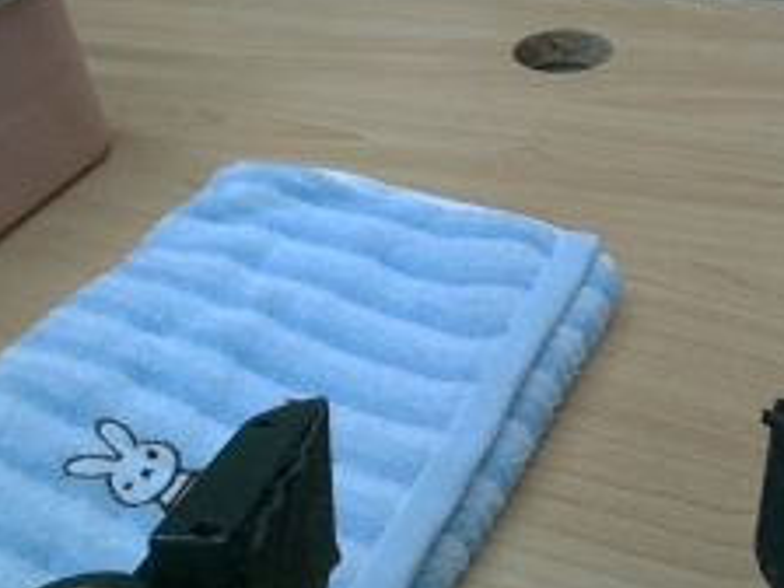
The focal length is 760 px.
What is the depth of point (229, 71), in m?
0.38
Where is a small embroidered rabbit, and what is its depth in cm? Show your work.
Pixel: (145, 474)
Endpoints: (116, 499), (147, 441)
Span in pixels = √((147 - 116)² + (499 - 441)²) = 66 px
Actual span ≈ 1.7 cm
Distance = focal length · actual span / span in pixels = 760 · 1.7 / 66 = 19.6 cm
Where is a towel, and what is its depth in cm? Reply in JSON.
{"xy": [351, 288], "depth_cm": 23.6}
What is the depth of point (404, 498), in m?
0.18
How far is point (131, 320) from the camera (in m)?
0.23
